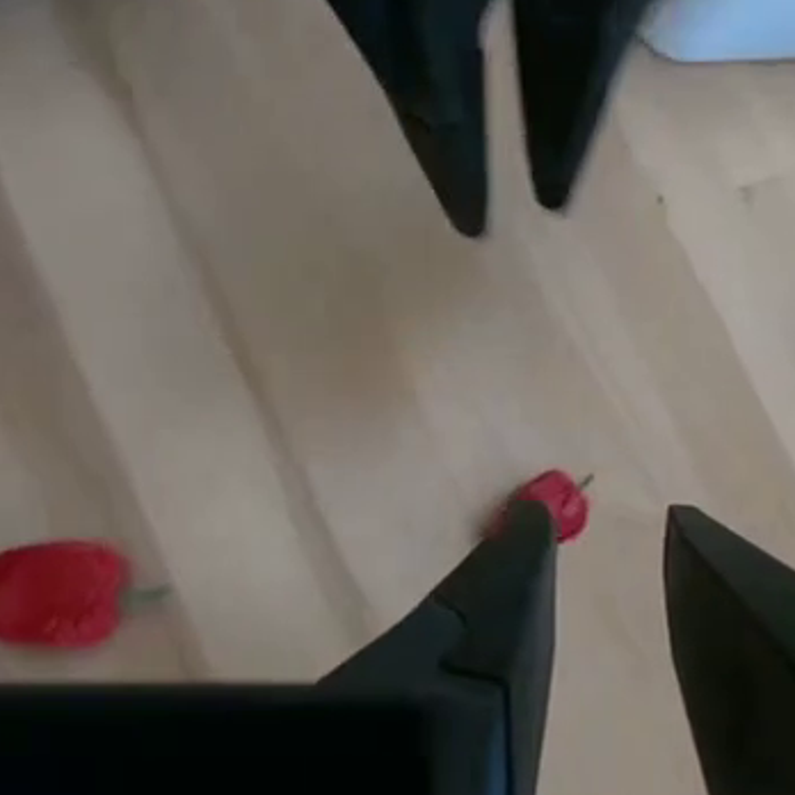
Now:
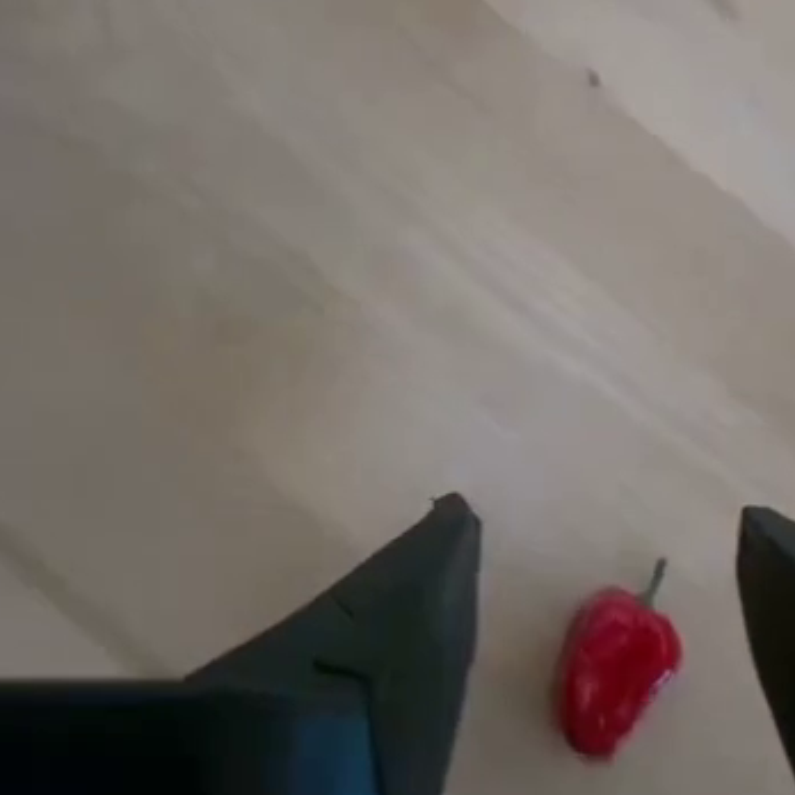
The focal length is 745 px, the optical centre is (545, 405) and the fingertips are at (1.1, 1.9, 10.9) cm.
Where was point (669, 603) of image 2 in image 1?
[591, 493]
